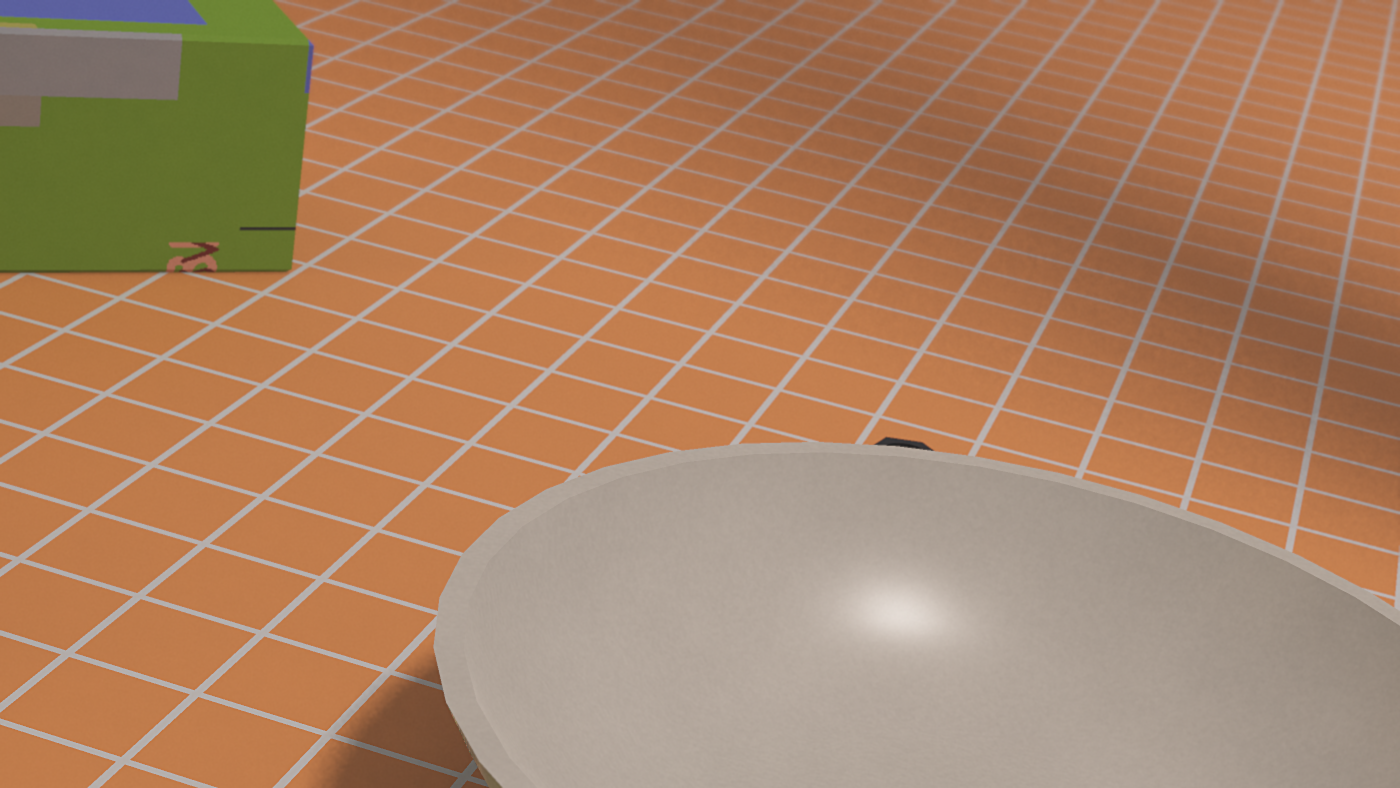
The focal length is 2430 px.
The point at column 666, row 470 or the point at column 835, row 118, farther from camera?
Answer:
point at column 835, row 118
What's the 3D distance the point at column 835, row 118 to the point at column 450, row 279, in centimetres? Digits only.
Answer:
15.4
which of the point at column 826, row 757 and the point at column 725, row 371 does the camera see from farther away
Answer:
point at column 725, row 371
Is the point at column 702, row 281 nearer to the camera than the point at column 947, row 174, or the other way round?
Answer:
point at column 702, row 281
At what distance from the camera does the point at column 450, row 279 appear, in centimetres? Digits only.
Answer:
41.0
